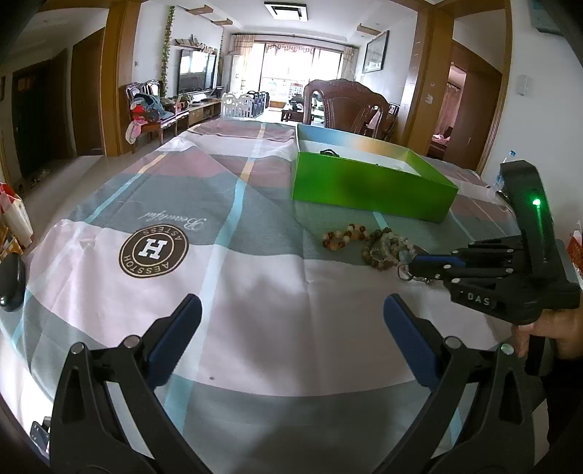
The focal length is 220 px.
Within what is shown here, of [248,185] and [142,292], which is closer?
[142,292]

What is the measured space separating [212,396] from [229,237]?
0.528 ft

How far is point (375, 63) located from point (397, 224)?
4.41 m

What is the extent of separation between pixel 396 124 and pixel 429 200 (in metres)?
2.49

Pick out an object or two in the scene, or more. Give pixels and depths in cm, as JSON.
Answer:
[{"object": "checked cloth", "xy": [226, 204], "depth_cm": 28.3}, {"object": "round brown logo", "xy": [154, 250], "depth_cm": 20.0}, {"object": "bench", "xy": [255, 299], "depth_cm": 17.9}]

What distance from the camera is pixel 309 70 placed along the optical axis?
4666mm

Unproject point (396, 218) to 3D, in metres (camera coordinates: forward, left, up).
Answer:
(0.324, -0.164, 0.021)

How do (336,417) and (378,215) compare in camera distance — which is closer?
(336,417)

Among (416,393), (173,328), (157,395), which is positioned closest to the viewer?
(173,328)

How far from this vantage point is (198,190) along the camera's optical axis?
0.30 metres

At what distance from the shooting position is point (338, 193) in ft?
1.00

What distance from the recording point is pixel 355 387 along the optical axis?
127 millimetres

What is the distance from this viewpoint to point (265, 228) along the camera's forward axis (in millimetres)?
253

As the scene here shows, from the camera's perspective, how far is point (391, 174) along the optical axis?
0.930 ft

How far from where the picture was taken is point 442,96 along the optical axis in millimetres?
1644

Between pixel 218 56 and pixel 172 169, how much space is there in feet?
19.34

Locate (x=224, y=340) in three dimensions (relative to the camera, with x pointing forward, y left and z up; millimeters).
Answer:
(145, 50, -80)

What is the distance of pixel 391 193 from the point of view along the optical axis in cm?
30.3
